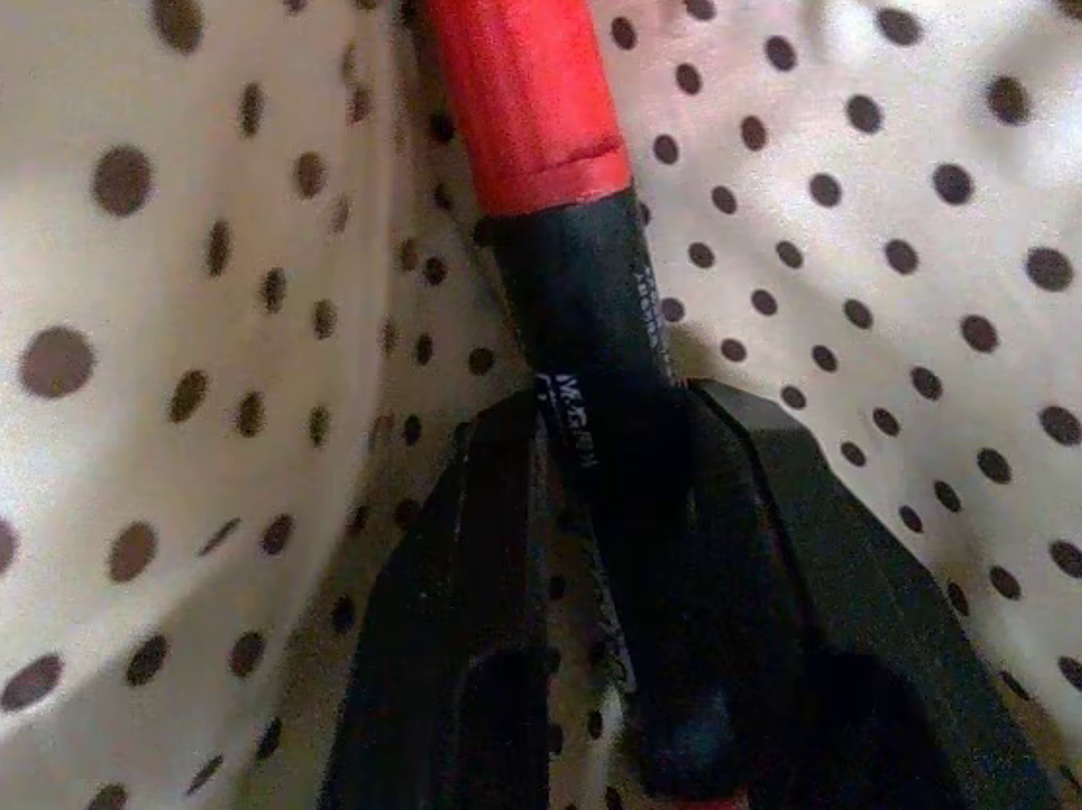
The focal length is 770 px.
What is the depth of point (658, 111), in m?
0.098
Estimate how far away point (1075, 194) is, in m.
0.075
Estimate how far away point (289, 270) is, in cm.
7.8
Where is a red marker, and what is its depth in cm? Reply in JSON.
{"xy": [512, 53], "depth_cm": 8.1}
